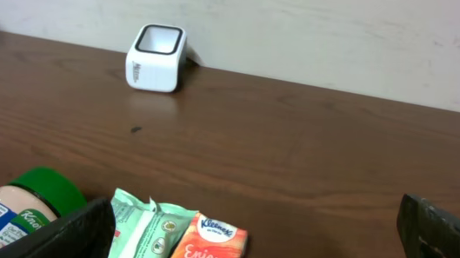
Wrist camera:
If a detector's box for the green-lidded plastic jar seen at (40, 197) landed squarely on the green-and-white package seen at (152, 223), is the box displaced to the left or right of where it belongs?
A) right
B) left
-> A
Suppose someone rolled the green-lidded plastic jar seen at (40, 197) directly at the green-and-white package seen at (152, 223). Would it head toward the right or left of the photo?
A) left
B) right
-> B
